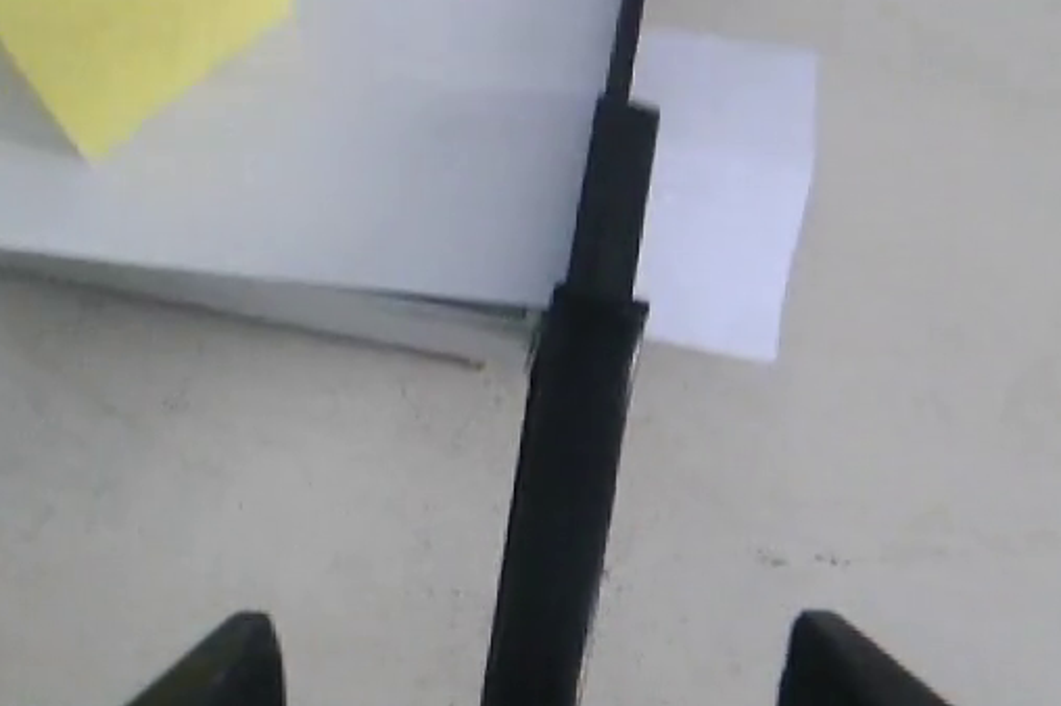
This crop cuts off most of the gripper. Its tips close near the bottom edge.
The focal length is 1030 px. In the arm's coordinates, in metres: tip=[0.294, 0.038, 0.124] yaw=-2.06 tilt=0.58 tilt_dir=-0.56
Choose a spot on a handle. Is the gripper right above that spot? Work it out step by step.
Handle: at (564, 477)
Going straight down, the gripper lands at: (512, 669)
Gap right in the picture ≈ 0.009 m
Gap up in the picture ≈ 0.036 m
Picture right, in the arm's axes = (cos(yaw), sin(yaw)) = (cos(-2.06), sin(-2.06)) = (-0.470, -0.883)
Picture up, in the arm's axes = (-sin(yaw), cos(yaw)) = (0.883, -0.470)
Move = gap right · picture right + gap up · picture up = 0.009 · (-0.470, -0.883) + 0.036 · (0.883, -0.470) = (0.028, -0.025) m
New position = tip + move = (0.294, 0.038) + (0.028, -0.025) = (0.322, 0.013) m
Length of the move = √(0.028² + (-0.025)²) = 0.038 m
Lined up (within 0.02 m)? 0.038 ≥ 0.02, so no
